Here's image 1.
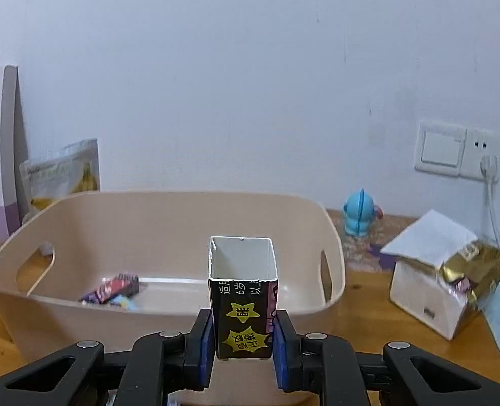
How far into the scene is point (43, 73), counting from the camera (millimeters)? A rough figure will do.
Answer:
roughly 652 mm
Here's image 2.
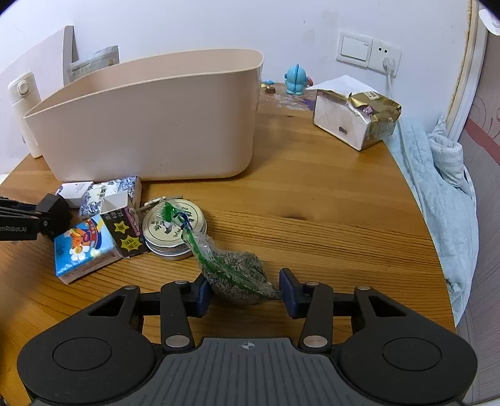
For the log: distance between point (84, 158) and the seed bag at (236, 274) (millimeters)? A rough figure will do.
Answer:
roughly 219 mm
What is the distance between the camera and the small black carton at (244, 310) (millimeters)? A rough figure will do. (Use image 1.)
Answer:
roughly 119 mm
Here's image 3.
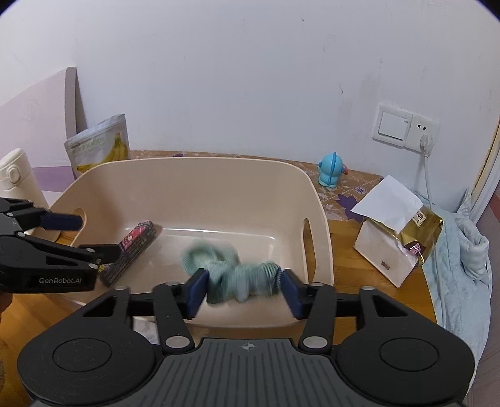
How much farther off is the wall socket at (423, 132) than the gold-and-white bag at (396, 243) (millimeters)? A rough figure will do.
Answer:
roughly 146 mm
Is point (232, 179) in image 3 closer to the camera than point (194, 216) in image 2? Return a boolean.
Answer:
false
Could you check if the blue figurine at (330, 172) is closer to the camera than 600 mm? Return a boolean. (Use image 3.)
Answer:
true
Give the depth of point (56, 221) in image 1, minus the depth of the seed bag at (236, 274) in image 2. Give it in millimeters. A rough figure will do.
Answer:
265 mm
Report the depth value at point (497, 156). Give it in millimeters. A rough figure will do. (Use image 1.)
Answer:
roughly 568 mm
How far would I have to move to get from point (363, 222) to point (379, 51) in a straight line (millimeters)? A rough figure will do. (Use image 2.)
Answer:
roughly 514 mm
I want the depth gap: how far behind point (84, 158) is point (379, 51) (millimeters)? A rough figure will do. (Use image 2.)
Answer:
roughly 195 mm
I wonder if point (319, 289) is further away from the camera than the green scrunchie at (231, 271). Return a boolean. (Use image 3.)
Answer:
false
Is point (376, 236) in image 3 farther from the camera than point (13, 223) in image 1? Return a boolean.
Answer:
false
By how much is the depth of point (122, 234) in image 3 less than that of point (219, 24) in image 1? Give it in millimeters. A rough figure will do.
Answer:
244 mm
